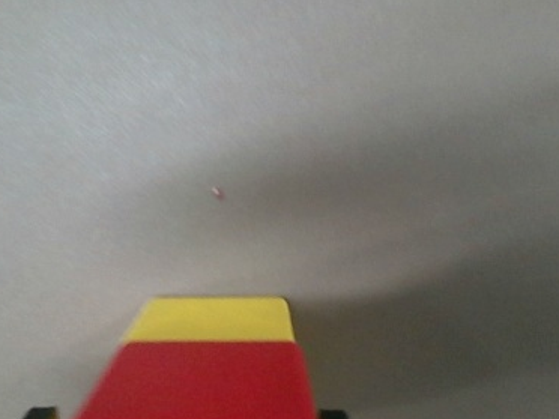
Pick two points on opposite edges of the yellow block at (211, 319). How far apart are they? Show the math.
Physical size ≈ 5.0 cm
Edge pixels: (134, 320), (290, 318)
Size in pixels = √((290 − 134)² + (320 − 318)²) = 156 px
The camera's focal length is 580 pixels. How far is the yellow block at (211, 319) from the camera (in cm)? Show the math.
Distance = focal length × physical size / size in pixels = 580 × 5.0 / 156 = 18.6 cm
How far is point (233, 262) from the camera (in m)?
0.208
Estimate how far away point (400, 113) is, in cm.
19.7
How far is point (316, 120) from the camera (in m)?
0.199
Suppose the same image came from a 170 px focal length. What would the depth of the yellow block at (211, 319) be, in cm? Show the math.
Distance = focal length × physical size / size in pixels = 170 × 5.0 / 156 = 5.4 cm
